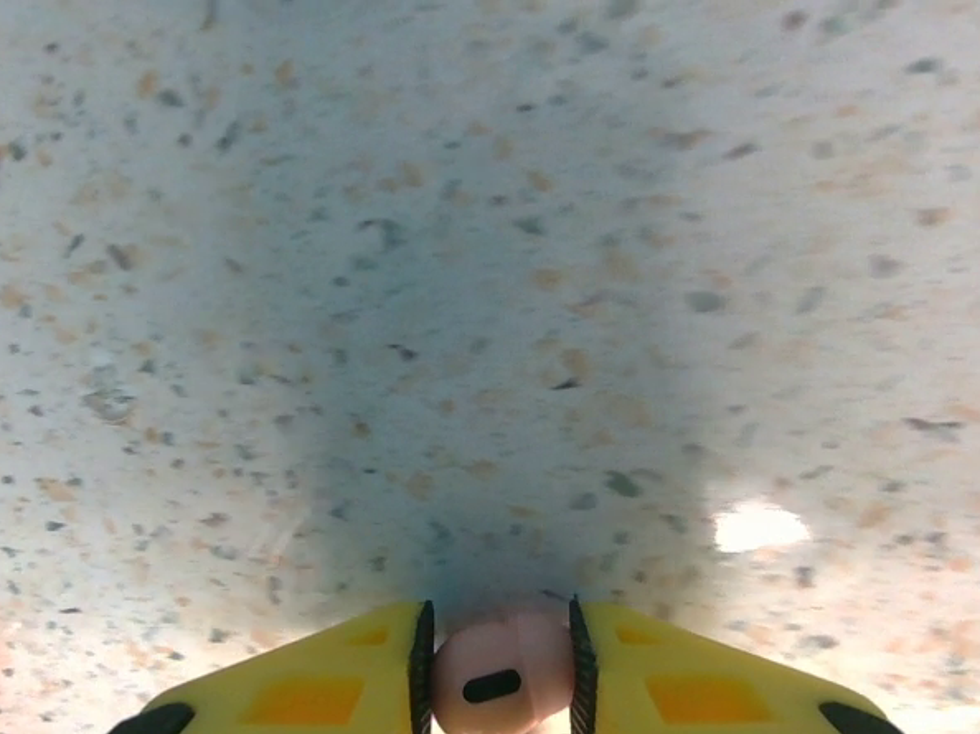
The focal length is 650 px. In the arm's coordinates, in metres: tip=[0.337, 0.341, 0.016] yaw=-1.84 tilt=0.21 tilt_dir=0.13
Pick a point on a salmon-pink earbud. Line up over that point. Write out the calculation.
Salmon-pink earbud: pixel (499, 675)
Where the gripper would land: (501, 637)
Offset right in the picture: about 0.000 m
Offset up in the picture: about 0.001 m
Picture right, in the arm's axes = (cos(yaw), sin(yaw)) = (cos(-1.84), sin(-1.84)) = (-0.266, -0.964)
Picture up, in the arm's axes = (-sin(yaw), cos(yaw)) = (0.964, -0.266)
Move = offset right * picture right + offset up * picture up = 0.000 * (-0.266, -0.964) + 0.001 * (0.964, -0.266) = (0.001, 0.000) m
New position = tip + move = (0.337, 0.341) + (0.001, 0.000) = (0.338, 0.341) m
Distance to move = sqrt(0.001^2 + 0.000^2) = 0.001 m
Already lined up (within 0.02 m)? 0.001 < 0.02, so yes
